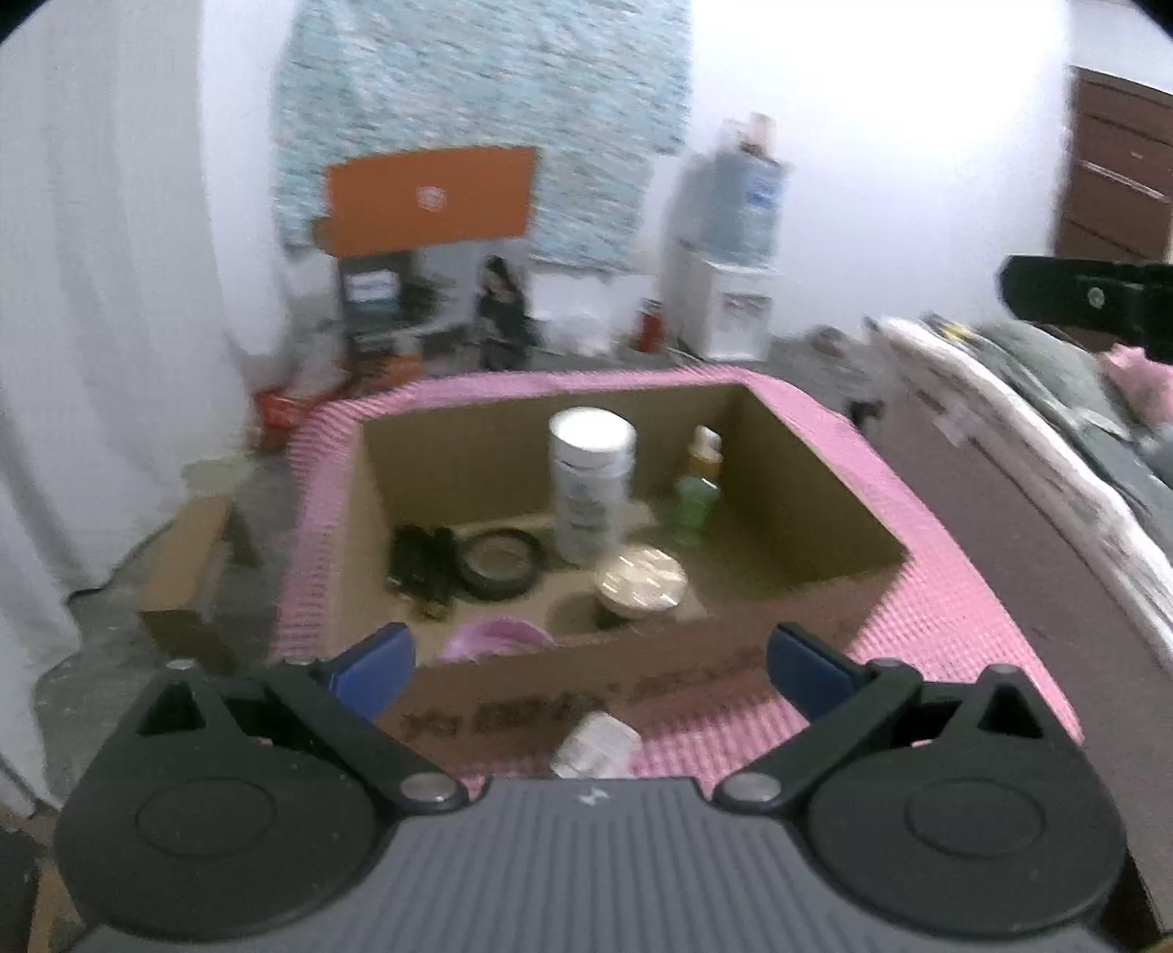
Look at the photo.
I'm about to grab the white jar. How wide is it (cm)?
5.2 cm
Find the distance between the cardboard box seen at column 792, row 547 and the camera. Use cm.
38.6 cm
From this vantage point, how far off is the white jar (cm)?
35.2 cm
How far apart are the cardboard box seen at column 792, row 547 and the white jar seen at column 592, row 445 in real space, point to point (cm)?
16.6 cm
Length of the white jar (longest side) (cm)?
11.3 cm
